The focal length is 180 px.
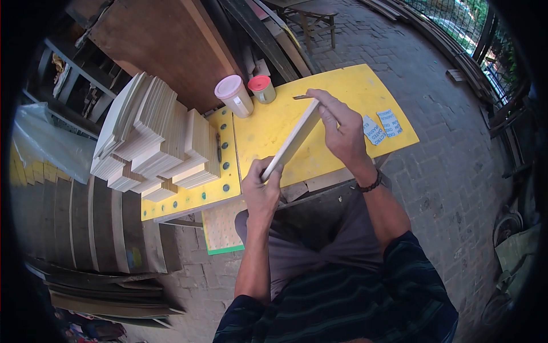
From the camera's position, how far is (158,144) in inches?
13.41

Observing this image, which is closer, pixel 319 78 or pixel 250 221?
pixel 250 221

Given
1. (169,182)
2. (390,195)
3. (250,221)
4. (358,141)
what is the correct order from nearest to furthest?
(358,141) < (390,195) < (250,221) < (169,182)

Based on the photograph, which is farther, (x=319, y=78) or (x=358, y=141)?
(x=319, y=78)

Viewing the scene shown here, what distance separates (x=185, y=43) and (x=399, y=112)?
0.704 meters

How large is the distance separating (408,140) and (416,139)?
0.111 ft

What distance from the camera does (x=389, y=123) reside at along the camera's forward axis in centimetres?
47.2

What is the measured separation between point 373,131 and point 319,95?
0.328 m

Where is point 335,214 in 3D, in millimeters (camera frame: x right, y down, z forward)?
(332, 245, 975)

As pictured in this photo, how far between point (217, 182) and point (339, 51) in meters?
1.579

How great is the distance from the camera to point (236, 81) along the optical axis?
50.0 centimetres

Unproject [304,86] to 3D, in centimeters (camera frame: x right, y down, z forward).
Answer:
(9.6, -32.2, 59.7)

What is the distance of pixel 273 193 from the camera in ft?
1.050

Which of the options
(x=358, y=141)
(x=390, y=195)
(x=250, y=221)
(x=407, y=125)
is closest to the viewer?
(x=358, y=141)

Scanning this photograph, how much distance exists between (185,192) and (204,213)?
397 millimetres

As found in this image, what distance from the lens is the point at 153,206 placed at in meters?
0.642

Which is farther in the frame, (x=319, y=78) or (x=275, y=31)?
(x=319, y=78)

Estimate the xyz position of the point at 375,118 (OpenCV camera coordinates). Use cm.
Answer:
(31.3, -17.4, 48.8)

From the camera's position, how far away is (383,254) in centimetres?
32.0

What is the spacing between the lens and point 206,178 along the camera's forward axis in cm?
55.5

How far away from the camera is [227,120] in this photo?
2.154 feet

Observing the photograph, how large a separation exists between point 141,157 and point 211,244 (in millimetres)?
701

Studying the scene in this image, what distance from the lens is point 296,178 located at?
1.660ft
